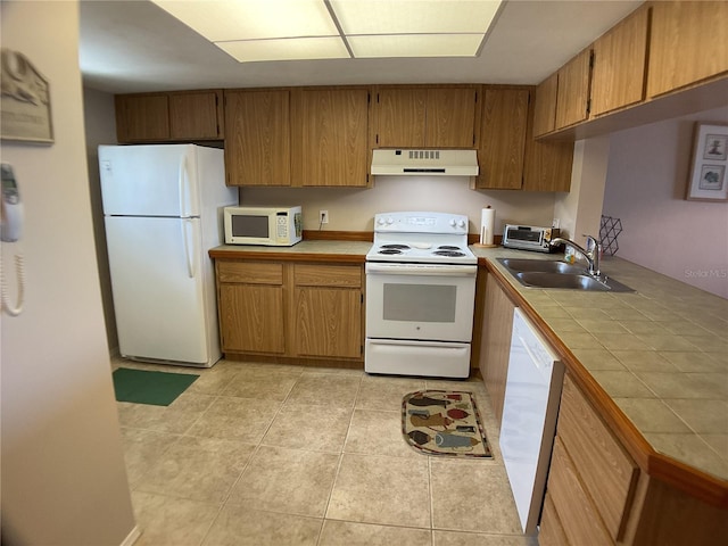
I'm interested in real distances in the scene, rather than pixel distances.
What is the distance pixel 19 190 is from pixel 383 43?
174 centimetres

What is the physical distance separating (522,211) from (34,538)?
3.36 meters

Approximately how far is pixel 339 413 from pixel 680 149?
338 centimetres

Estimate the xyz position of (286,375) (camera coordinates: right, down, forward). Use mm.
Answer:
(-589, 779, 2980)

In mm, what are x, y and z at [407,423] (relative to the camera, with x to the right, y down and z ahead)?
(264, 908, 2375)

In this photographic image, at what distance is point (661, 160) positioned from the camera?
10.5 ft

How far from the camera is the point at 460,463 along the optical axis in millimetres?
2049

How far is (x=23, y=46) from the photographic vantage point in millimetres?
1056

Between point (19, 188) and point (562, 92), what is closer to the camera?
point (19, 188)

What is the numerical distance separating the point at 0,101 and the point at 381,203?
2590mm

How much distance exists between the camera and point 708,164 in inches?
125

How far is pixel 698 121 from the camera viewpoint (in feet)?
10.3

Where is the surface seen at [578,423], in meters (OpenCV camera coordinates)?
(0.65, 0.45, 1.19)

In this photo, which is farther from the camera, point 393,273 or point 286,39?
point 393,273

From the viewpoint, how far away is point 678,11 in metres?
1.33

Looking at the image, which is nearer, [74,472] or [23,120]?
[23,120]

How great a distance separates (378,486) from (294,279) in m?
1.55

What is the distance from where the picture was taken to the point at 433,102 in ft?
9.45

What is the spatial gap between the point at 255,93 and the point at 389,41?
1406 mm

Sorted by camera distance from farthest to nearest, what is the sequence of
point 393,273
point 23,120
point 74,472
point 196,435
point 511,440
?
1. point 393,273
2. point 196,435
3. point 511,440
4. point 74,472
5. point 23,120

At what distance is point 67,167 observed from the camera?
4.02ft

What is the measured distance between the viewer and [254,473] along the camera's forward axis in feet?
6.44

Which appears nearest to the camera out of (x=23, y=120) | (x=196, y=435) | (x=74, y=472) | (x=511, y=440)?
(x=23, y=120)
